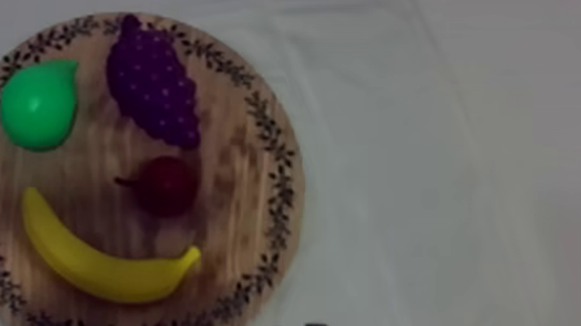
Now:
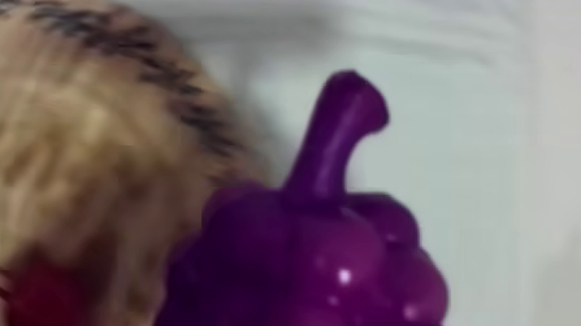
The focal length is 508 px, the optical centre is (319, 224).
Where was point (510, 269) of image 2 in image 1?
[448, 123]
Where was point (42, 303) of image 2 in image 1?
[170, 174]
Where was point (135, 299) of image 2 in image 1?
[222, 184]
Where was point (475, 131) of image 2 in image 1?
[387, 43]
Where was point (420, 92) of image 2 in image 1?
[345, 28]
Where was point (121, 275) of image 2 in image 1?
[207, 168]
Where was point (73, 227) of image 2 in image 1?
[169, 145]
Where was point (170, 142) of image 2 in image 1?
[214, 82]
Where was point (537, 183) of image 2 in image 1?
[442, 67]
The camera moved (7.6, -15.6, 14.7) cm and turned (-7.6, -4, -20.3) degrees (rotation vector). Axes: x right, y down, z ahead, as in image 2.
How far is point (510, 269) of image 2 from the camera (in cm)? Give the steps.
Match in image 1: (448, 123)
Lens distortion: too large to triangulate
Estimated depth: about 37.5 cm
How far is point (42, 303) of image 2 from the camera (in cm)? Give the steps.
Match in image 1: (170, 174)
Lens distortion: too large to triangulate
Estimated depth: about 21.7 cm
